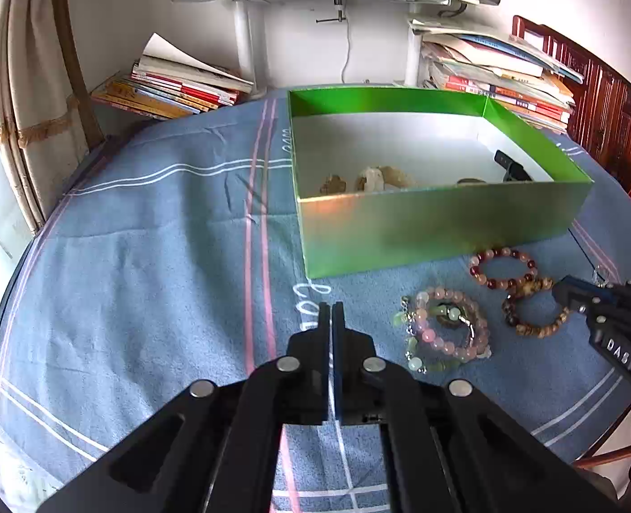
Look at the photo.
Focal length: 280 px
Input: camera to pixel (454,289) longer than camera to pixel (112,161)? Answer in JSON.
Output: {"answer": false}
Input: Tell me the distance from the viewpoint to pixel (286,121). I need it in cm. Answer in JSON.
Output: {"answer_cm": 37.4}
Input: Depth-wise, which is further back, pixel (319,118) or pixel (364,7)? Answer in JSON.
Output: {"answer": "pixel (364,7)"}
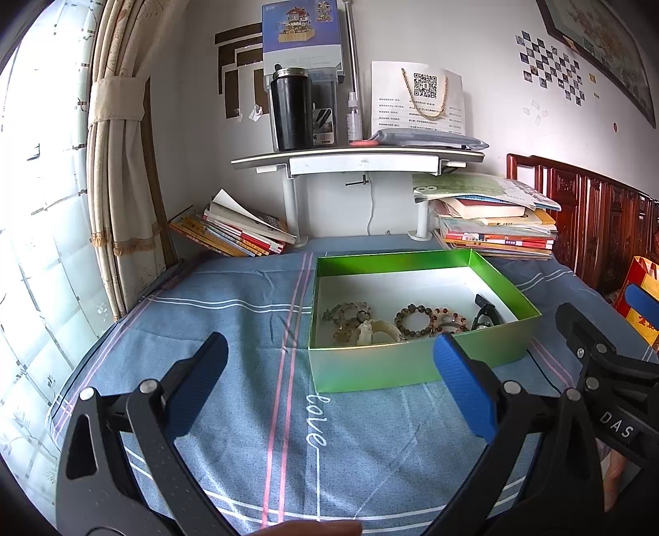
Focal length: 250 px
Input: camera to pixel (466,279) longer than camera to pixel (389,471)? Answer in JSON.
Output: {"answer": true}
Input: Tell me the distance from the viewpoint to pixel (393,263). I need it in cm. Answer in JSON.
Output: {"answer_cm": 40.6}
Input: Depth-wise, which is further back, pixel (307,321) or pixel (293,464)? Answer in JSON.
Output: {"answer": "pixel (307,321)"}
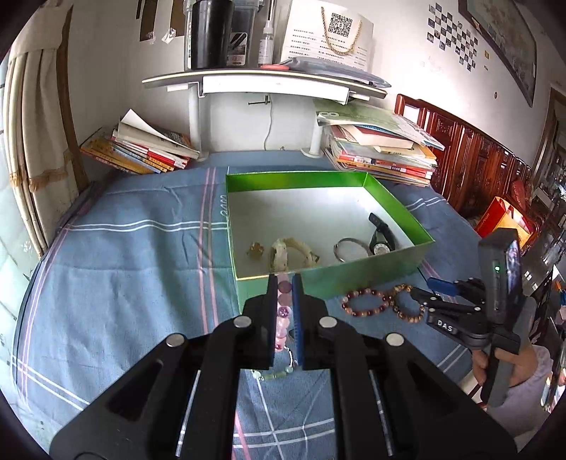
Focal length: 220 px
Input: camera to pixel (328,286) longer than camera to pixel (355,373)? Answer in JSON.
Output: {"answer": true}
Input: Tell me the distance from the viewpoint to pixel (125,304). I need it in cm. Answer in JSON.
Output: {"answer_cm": 21.6}
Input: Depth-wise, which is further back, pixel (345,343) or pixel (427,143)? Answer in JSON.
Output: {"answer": "pixel (427,143)"}
